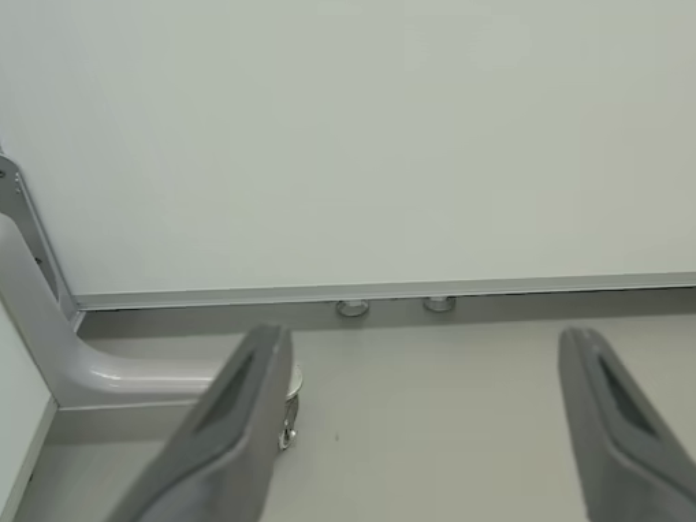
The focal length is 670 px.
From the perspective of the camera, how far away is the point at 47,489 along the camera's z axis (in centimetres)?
59.5

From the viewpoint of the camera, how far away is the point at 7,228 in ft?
1.590

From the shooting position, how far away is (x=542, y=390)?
66.1cm

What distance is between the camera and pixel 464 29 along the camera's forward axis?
0.527 metres

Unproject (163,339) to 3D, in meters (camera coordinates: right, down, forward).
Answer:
(-0.197, 0.086, 0.737)

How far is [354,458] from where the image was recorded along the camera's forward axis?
60.7cm

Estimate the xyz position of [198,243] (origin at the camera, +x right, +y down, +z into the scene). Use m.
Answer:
(-0.137, -0.016, 0.643)

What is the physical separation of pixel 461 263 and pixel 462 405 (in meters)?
0.143

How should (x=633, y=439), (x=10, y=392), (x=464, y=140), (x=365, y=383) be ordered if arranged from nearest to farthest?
(x=633, y=439) → (x=10, y=392) → (x=464, y=140) → (x=365, y=383)

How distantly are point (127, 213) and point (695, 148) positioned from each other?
0.518 m

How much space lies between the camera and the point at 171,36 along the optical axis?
20.73 inches

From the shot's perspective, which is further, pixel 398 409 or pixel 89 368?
pixel 398 409

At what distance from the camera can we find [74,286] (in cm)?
66.8

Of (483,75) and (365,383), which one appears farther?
(365,383)

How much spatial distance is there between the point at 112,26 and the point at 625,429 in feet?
1.724

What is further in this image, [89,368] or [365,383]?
[365,383]

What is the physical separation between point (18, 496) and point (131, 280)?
0.230 meters

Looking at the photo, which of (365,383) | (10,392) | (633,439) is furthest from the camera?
(365,383)

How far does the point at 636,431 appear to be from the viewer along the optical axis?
0.078 m

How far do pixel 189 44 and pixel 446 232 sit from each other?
0.916 feet

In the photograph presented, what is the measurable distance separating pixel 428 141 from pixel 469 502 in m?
0.318

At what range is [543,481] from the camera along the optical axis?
0.577 meters

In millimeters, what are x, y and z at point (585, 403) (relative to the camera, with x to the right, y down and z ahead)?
(32, 19, 87)
